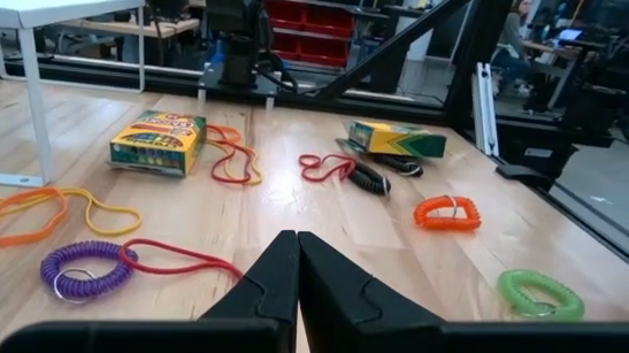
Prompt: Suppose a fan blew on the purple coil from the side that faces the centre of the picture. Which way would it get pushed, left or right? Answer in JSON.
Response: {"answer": "left"}

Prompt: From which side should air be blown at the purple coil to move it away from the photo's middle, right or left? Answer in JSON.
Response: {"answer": "right"}

